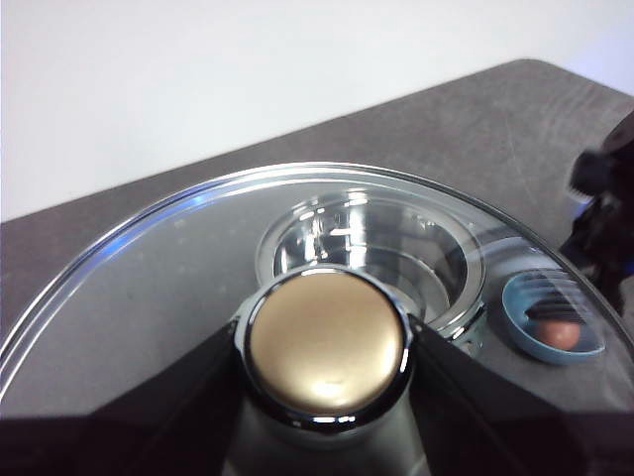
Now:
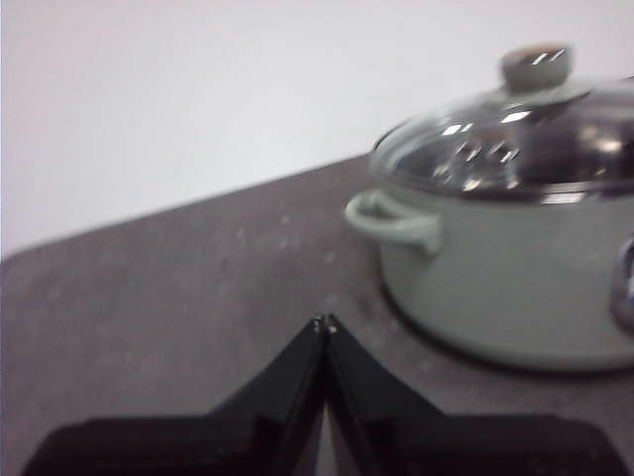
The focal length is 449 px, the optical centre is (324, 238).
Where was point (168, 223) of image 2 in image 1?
[62, 232]
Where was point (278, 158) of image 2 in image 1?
[166, 154]
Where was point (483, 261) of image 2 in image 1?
hidden
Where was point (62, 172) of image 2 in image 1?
out of view
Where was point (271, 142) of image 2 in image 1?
[158, 140]
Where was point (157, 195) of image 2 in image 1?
[43, 196]
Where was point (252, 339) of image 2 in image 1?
hidden
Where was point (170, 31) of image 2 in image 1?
[43, 42]
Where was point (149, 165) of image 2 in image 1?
[31, 169]
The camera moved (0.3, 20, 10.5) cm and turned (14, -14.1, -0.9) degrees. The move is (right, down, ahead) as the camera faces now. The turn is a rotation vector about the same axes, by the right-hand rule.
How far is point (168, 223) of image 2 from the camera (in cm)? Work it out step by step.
In image 1: (62, 232)
Lens distortion: small
With the camera's turn undone = (62, 232) rotated by (-14, 14.1, 0.9) degrees = (189, 336)
Parallax in y = 336 − 223 = 113 px
Pixels from centre = 336 − 238 = 98 px
Depth = (focal length × move down − pixels from centre × move ahead) ÷ parallax = (449 × 20 − 98 × 10.5) ÷ 113 = (8980 − 1029) ÷ 113 = 7951 ÷ 113 = 70.4 cm
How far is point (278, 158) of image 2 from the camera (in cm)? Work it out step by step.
In image 1: (166, 154)
Lens distortion: small
With the camera's turn undone = (166, 154) rotated by (-14, 14.1, 0.9) degrees = (285, 265)
Parallax in y = 265 − 158 = 107 px
Pixels from centre = 265 − 238 = 27 px
Depth = (focal length × move down − pixels from centre × move ahead) ÷ parallax = (449 × 20 − 27 × 10.5) ÷ 107 = (8980 − 283.5) ÷ 107 = 8696.5 ÷ 107 = 81.3 cm
